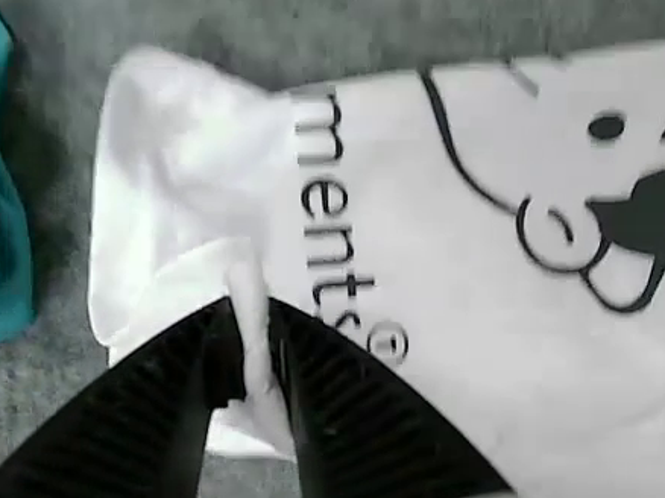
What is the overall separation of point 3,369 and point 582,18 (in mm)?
199

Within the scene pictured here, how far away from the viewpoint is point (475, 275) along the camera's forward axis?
0.188m

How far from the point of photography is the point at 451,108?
19.4 cm

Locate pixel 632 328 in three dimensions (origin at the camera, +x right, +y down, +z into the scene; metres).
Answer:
(0.079, 0.021, 0.191)

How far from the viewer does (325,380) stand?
4.31 inches

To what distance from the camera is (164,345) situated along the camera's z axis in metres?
0.114

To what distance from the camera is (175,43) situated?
0.194 m

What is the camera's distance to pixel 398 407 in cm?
10.2

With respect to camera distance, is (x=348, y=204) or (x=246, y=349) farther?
(x=348, y=204)

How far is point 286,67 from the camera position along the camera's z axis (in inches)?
7.76

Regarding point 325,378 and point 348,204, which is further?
point 348,204

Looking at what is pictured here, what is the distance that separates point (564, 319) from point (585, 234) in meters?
0.024

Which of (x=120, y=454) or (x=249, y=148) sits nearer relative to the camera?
(x=120, y=454)

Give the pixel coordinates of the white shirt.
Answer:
(497, 260)

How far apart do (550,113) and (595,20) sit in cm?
3.1

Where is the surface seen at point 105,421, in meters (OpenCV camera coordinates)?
(-0.032, 0.024, 0.096)

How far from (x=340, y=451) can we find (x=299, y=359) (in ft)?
0.078

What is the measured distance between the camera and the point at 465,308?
0.188 metres
